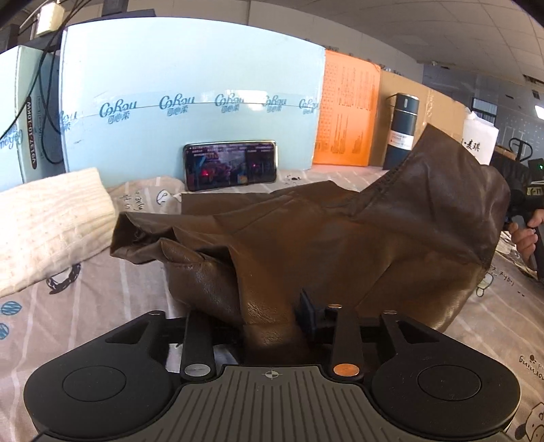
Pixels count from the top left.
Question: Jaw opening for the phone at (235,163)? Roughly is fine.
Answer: around 72 mm

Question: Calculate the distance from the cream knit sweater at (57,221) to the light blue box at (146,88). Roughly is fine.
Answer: around 216 mm

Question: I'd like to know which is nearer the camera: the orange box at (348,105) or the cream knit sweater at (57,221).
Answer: the cream knit sweater

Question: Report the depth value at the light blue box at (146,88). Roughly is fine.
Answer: around 276 mm

